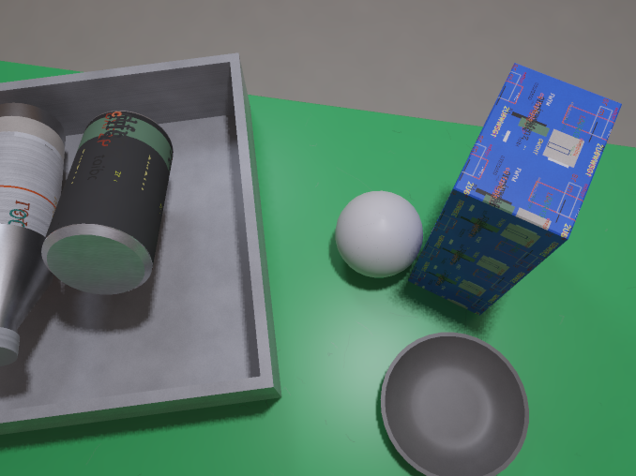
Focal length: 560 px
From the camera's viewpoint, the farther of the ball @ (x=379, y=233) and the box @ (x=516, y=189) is the ball.
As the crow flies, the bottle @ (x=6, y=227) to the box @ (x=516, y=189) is 31.4cm.
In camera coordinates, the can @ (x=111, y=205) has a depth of 33.4cm.
